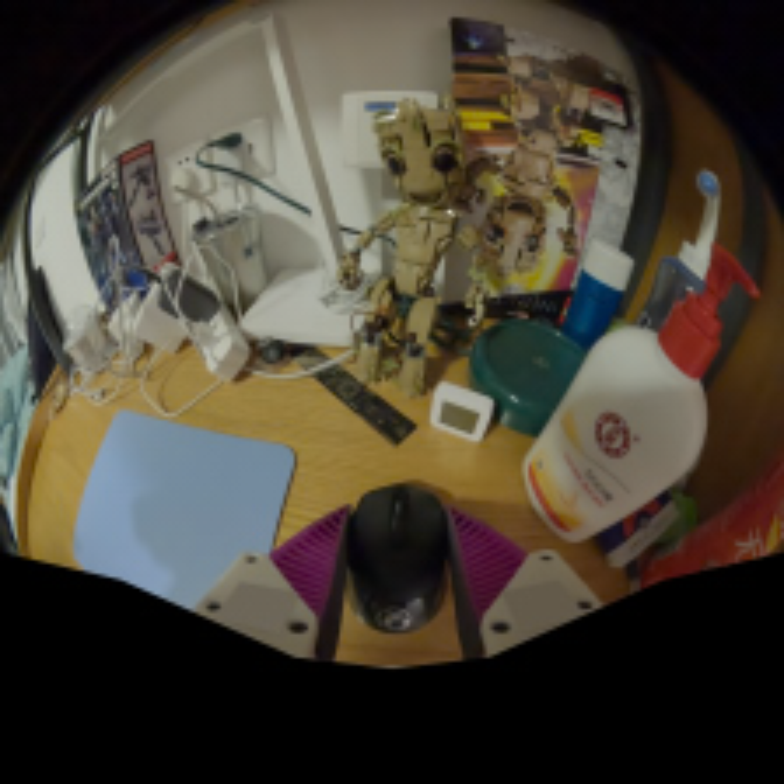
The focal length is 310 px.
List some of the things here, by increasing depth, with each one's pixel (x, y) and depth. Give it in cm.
1. wooden robot figure: [421, 148]; 16.4 cm
2. blue bottle with white cap: [607, 271]; 20.4 cm
3. small white digital clock: [460, 411]; 22.0 cm
4. green round container: [526, 369]; 24.1 cm
5. wooden robot figure: [512, 236]; 25.4 cm
6. white power adapter: [152, 323]; 27.1 cm

